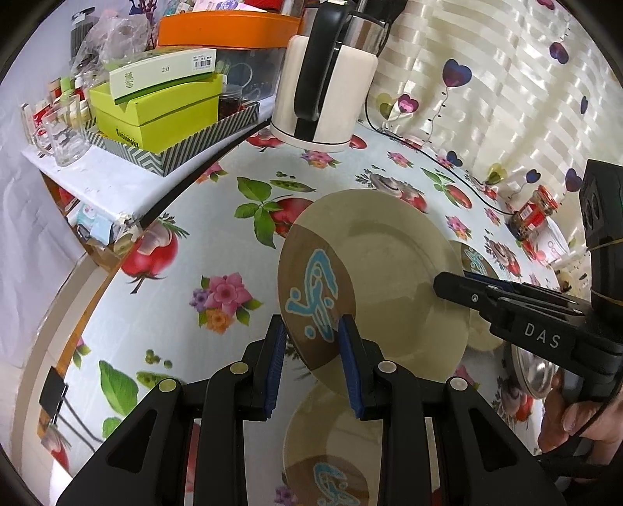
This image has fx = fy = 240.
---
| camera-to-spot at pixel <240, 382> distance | 7.1 centimeters |
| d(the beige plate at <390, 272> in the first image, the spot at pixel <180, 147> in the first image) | 28.5 centimeters |
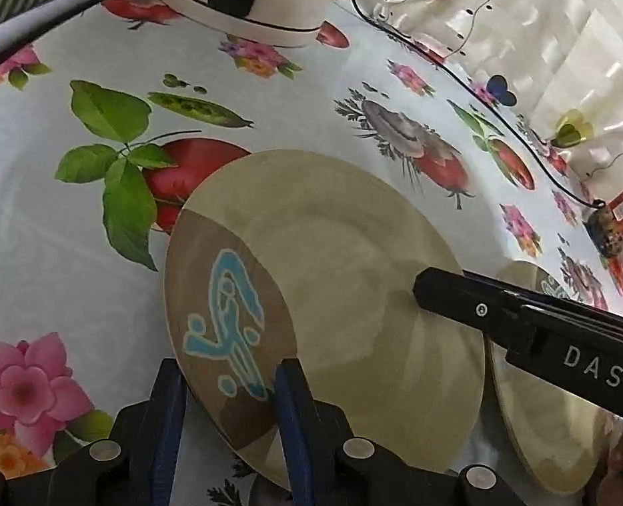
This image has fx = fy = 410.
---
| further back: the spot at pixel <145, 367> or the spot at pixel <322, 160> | The spot at pixel <322, 160> |
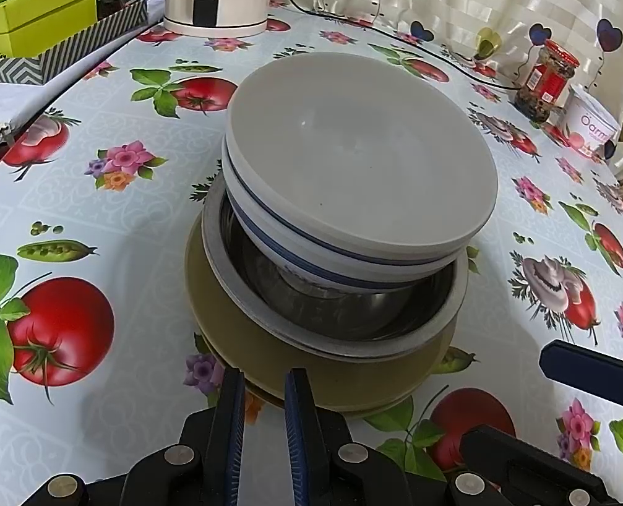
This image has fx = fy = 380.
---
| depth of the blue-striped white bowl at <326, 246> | 11.8 centimeters |
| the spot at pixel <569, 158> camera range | 48.1 centimeters |
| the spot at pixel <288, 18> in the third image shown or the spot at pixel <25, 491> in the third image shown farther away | The spot at pixel <288, 18> in the third image shown |
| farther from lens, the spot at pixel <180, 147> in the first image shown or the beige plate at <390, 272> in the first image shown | The spot at pixel <180, 147> in the first image shown |
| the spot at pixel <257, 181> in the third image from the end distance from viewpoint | 27.9 centimeters |
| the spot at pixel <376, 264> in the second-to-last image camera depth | 17.9 centimeters |
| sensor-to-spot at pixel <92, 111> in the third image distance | 28.4 centimeters |
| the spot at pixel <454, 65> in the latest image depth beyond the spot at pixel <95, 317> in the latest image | 37.4 centimeters |
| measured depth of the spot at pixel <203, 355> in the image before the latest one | 11.4 centimeters |
